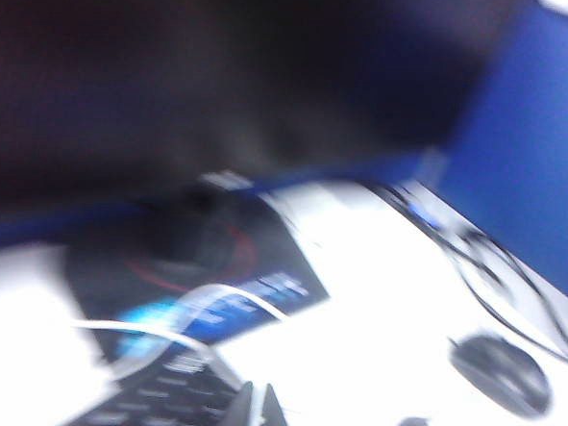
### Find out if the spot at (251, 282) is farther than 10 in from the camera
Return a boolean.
true

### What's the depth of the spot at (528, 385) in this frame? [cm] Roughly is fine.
I'd estimate 39 cm.

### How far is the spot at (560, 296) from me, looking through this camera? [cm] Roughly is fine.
Roughly 64 cm.

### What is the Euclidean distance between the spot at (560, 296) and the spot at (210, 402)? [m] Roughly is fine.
Looks like 0.56 m.

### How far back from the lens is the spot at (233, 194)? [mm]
The depth is 427 mm.

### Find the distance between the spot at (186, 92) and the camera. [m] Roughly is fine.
Estimated at 0.31 m.

